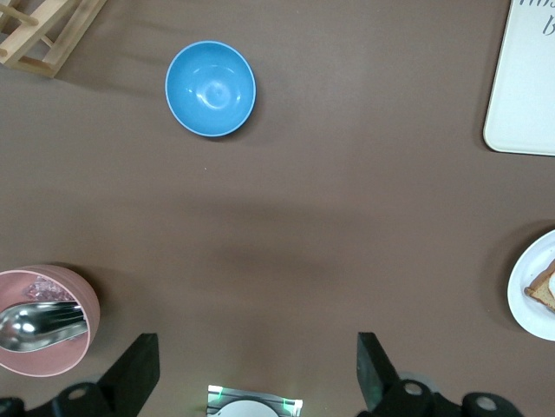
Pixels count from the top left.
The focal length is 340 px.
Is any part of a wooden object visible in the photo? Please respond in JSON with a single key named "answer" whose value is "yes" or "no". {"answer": "yes"}
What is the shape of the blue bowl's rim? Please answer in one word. Round
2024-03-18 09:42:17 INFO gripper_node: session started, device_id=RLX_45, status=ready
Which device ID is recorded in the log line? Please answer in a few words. RLX_45
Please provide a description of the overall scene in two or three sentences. The photo looks down on a brown surface holding a blue bowl, a pink container with a shiny metal utensil inside, and a white plate with a piece of toast. Part of a wooden frame is visible at the upper left, and a white board with some lettering is at the upper right. Two black gripper fingers extend into view along the bottom edge.
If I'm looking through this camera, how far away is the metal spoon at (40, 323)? 58.3 centimetres
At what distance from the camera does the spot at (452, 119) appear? 54.4 centimetres
